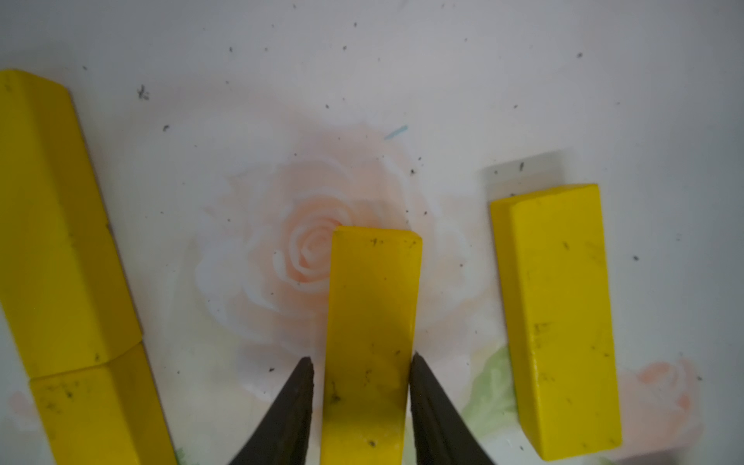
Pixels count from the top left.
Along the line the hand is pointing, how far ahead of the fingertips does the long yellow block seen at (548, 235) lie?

0.014 m

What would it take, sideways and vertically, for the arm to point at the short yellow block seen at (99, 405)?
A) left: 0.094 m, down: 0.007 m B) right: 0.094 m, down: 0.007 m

A

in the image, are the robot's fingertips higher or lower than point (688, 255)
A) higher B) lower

B

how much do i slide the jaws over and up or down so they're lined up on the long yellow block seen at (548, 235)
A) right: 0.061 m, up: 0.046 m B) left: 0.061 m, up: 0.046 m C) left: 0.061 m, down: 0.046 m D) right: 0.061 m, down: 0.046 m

A

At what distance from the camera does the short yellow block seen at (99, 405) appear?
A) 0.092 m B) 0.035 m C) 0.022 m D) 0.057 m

A

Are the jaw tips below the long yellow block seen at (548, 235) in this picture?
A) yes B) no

A

